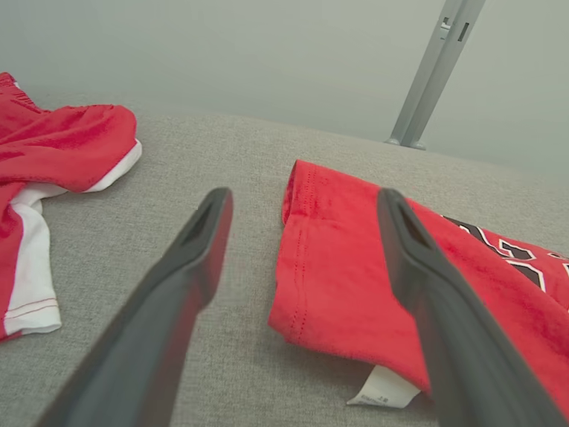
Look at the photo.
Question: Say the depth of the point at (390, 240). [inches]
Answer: 4 inches

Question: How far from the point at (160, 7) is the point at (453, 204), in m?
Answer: 0.60 metres

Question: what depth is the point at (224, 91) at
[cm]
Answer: 73 centimetres

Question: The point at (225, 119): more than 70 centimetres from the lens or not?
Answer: No

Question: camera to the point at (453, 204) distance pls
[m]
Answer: 0.37 metres

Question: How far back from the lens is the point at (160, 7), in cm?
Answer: 62 centimetres

